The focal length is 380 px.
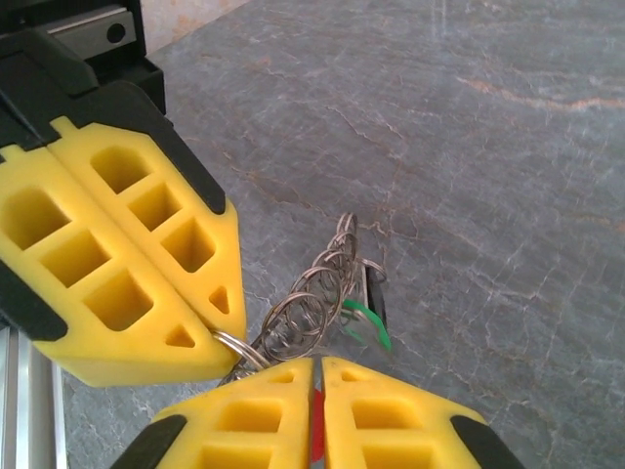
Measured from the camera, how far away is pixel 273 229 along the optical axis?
290 mm

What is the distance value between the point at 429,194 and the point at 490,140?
0.223 feet

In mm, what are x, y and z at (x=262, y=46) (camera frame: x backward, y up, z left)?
(-459, 224, 66)

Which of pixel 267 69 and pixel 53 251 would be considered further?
pixel 267 69

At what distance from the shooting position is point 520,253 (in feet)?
0.753

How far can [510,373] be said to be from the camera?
19.5 cm

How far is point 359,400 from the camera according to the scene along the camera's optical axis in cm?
7.0

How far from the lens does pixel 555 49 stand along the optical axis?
0.324 m

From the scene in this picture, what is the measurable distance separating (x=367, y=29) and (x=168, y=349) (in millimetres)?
428

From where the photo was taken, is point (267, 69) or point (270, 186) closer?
point (270, 186)

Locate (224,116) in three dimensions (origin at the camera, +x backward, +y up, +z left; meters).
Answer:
(-0.394, 0.118, 0.095)

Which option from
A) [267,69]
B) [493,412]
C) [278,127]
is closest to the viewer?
[493,412]

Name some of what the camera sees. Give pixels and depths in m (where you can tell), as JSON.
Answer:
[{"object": "red key", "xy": [315, 432]}, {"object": "table", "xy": [488, 176], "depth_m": 0.267}, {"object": "keyring", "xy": [311, 291]}]

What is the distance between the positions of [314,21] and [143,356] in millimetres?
474

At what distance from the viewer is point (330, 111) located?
0.353 meters

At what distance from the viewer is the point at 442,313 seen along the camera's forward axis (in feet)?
0.726

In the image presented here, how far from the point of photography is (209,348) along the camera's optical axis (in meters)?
0.085

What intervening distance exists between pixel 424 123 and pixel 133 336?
289 mm
